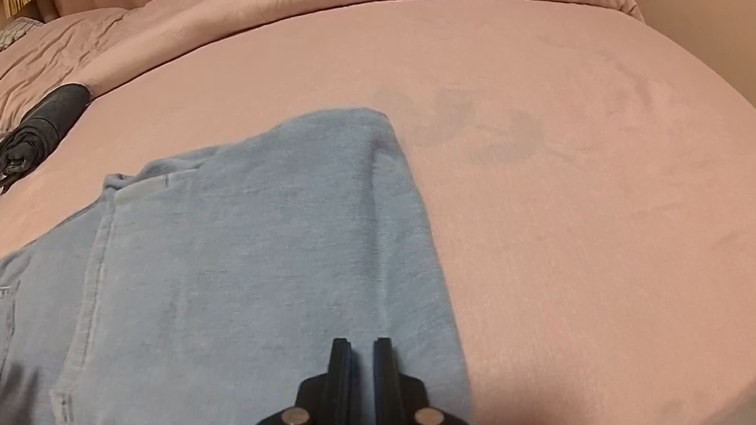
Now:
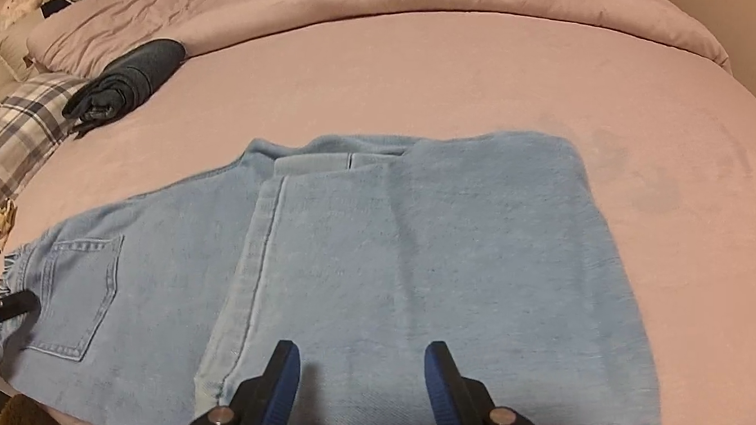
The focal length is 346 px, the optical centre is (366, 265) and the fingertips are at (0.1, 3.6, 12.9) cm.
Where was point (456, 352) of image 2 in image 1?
[217, 352]
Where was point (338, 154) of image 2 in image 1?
[157, 177]
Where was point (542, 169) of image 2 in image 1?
[327, 148]
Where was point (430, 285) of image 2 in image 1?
[199, 289]
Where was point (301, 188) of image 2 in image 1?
[126, 214]
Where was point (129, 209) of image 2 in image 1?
[23, 255]
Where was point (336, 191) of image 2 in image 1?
[149, 211]
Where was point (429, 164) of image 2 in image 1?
[216, 171]
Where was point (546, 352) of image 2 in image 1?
[313, 347]
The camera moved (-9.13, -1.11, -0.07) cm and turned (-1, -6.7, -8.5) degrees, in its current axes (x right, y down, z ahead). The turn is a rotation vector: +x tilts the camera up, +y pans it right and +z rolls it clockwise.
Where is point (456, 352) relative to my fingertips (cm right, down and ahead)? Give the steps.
Same point in image 1: (217, 352)
Lens distortion: too large to triangulate
Depth ≈ 14.2 cm
Right of the camera ≈ 3.9 cm
Down from the camera ≈ 3.8 cm
From the fingertips = (right, down, depth) - fingertips = (3.9, 3.8, 14.2) - (0.1, 3.6, 12.9) = (3.8, 0.2, 1.3) cm
Between the fingers? maybe
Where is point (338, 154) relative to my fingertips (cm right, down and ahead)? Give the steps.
Same point in image 1: (157, 177)
Lens distortion: too large to triangulate
Depth ≈ 20.6 cm
Right of the camera ≈ -1.7 cm
Down from the camera ≈ -6.8 cm
From the fingertips = (right, down, depth) - fingertips = (-1.7, -6.8, 20.6) - (0.1, 3.6, 12.9) = (-1.8, -10.4, 7.7) cm
Between the fingers? no
